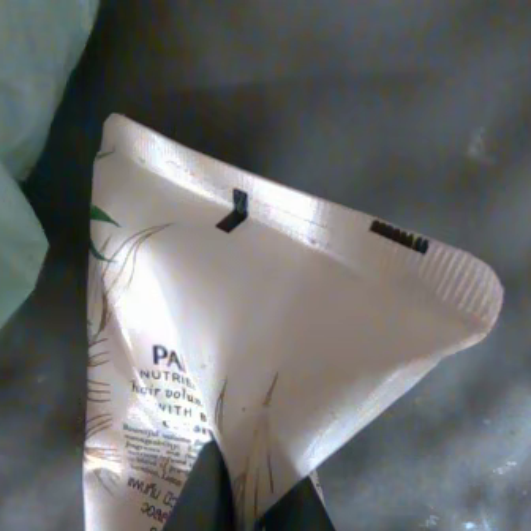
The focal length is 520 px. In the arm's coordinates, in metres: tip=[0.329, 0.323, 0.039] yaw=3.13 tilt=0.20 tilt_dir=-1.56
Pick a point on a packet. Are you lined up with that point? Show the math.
Packet: pixel (278, 308)
Going straight down, the gripper lands at: (251, 388)
Error right in the image ≈ 0.005 m
Error up in the image ≈ 0.028 m
Image right, in the arm's axes = (cos(yaw), sin(yaw)) = (cos(3.13), sin(3.13)) = (-1.000, 0.012)
Image up, in the arm's axes = (-sin(yaw), cos(yaw)) = (-0.012, -1.000)
Move = error right * image right + error up * image up = 0.005 * (-1.000, 0.012) + 0.028 * (-0.012, -1.000) = (-0.005, -0.028) m
New position = tip + move = (0.329, 0.323) + (-0.005, -0.028) = (0.324, 0.295) m
Length of the move = sqrt((-0.005)^2 + (-0.028)^2) = 0.028 m
Lined up (within 0.02 m)? 0.028 >= 0.02, so no
